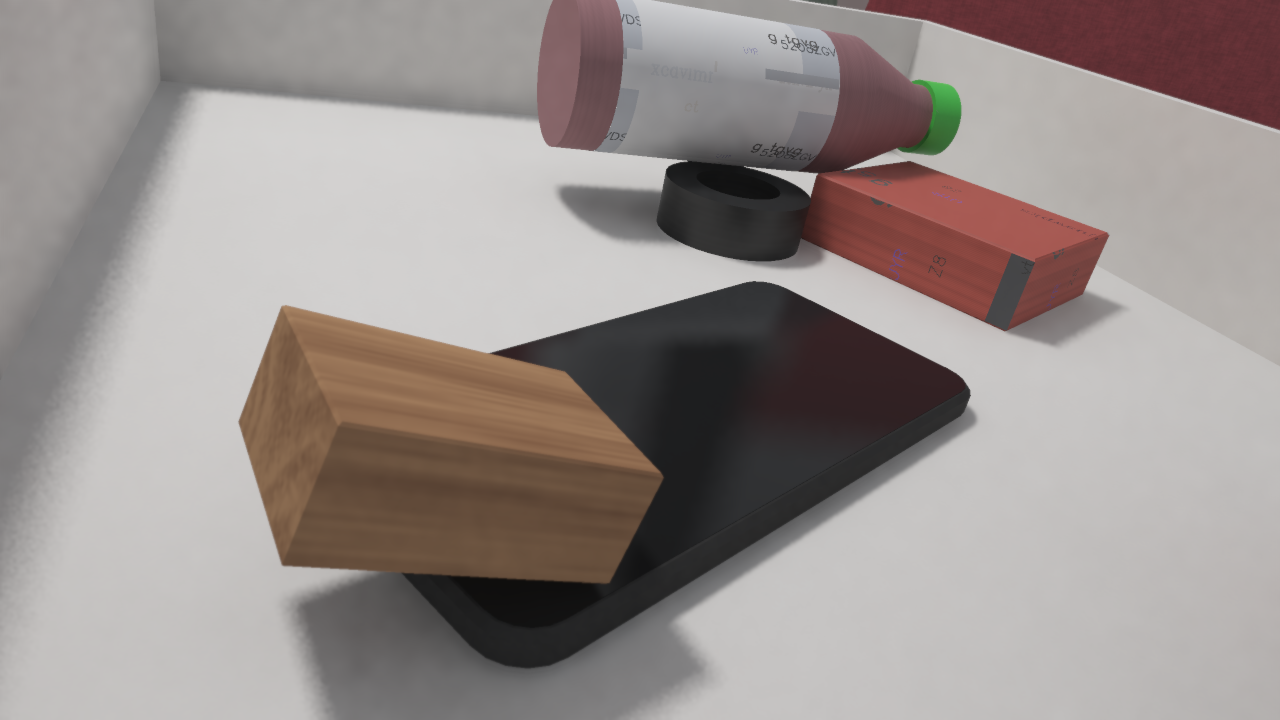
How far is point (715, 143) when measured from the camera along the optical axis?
320mm

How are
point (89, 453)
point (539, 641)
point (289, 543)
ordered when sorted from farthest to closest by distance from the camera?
point (89, 453) > point (539, 641) > point (289, 543)

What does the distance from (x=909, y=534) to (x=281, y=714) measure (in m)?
0.12

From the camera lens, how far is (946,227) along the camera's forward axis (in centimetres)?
29.9

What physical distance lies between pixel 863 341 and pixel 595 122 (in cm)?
12.2

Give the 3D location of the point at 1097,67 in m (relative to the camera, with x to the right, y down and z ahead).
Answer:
(1.504, -0.962, 2.863)

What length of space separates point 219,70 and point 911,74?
14.16 inches

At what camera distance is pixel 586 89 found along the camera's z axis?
0.29 m

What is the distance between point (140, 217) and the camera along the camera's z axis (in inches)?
10.03

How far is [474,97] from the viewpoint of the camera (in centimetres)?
42.8

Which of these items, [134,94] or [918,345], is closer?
[918,345]

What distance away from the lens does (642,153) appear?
0.32m

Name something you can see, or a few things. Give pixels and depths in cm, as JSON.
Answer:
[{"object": "block", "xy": [435, 458], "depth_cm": 11.2}]

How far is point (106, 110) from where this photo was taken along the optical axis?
275mm

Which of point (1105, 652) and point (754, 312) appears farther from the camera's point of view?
point (754, 312)

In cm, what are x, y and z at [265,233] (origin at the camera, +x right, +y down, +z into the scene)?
(-11.2, -3.8, 26.0)

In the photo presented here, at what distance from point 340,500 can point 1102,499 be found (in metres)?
0.18

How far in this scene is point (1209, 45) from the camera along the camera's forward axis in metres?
2.85
